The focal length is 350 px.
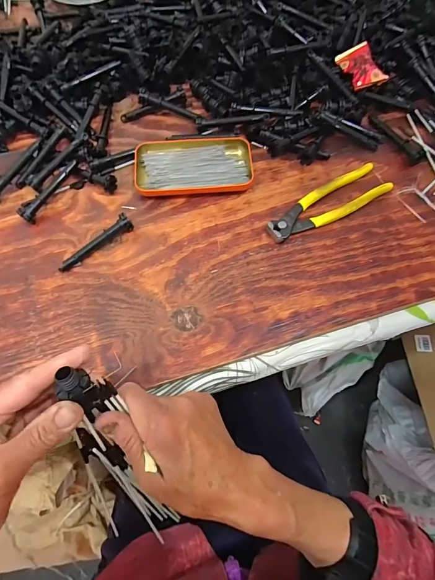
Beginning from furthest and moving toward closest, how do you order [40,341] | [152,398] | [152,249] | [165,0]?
[165,0], [152,249], [40,341], [152,398]

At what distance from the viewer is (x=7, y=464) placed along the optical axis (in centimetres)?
21.4

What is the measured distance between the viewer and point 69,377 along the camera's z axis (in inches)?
9.31

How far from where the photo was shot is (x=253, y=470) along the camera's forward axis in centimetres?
28.1

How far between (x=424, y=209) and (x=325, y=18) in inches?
13.67

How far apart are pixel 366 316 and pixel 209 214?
216 mm

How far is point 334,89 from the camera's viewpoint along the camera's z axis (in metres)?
0.488

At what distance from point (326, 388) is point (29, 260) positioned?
2.484ft

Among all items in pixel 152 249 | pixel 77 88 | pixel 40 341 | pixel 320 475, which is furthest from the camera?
pixel 320 475

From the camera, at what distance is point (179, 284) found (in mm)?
387

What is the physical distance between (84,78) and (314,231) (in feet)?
1.231

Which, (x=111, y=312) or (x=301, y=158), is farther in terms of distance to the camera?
(x=301, y=158)

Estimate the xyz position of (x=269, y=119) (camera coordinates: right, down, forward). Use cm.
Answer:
(7.0, -22.9, 46.8)

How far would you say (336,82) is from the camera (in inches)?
19.11

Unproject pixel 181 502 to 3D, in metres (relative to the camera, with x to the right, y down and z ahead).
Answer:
(-0.026, 0.155, 0.253)

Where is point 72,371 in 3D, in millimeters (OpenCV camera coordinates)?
(-101, 57, 241)

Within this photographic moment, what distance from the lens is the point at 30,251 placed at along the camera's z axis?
0.404m

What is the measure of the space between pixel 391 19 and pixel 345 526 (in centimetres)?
69.1

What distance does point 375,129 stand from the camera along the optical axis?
0.489 m

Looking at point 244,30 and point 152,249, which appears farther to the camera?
point 244,30

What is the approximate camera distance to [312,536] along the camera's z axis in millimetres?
272

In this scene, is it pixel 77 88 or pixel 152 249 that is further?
pixel 77 88

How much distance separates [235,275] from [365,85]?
0.345 meters
